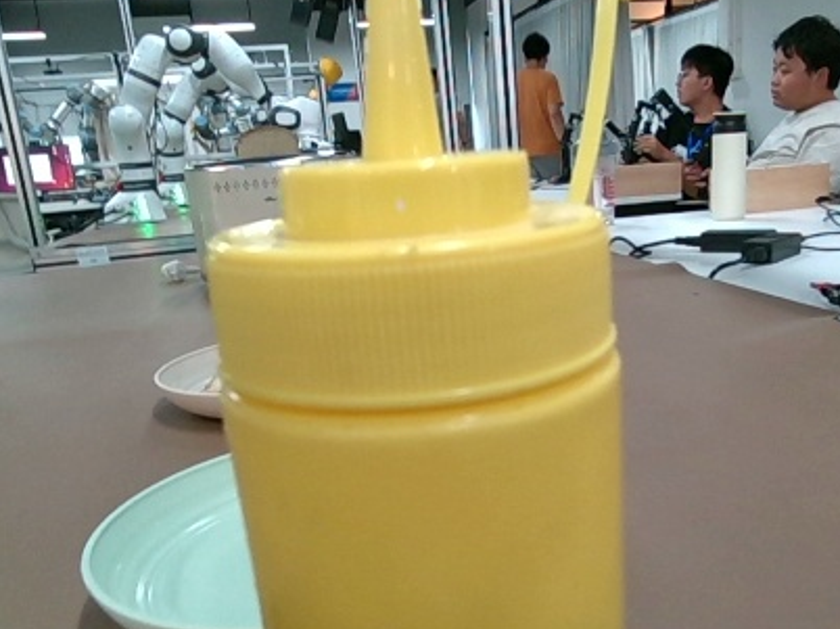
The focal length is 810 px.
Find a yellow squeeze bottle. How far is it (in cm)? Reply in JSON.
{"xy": [425, 500], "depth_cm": 10.8}
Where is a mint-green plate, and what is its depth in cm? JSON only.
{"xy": [174, 563], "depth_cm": 35.6}
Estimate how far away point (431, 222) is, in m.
0.107
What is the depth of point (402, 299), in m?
0.102
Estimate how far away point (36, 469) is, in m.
0.513
